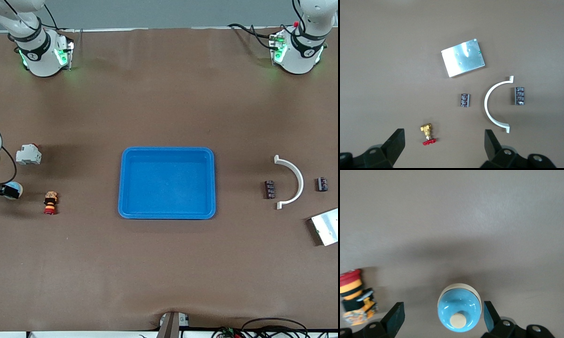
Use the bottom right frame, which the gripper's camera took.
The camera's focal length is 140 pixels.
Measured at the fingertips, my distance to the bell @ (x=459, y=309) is 2.2cm.
